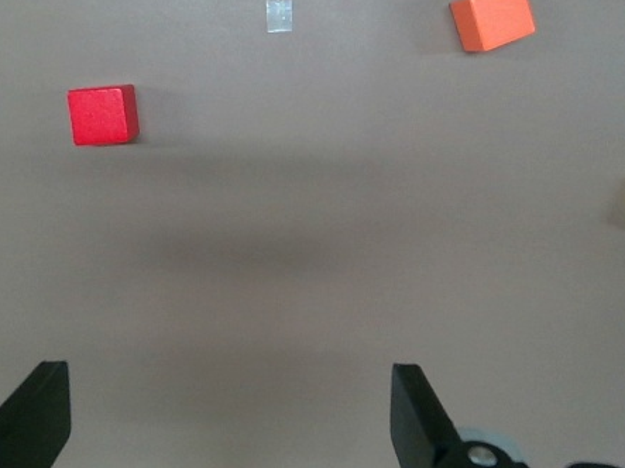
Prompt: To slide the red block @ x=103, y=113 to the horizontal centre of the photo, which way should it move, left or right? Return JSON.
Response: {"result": "right"}

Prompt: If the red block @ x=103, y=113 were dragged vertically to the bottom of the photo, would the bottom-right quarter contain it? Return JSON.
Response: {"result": "no"}

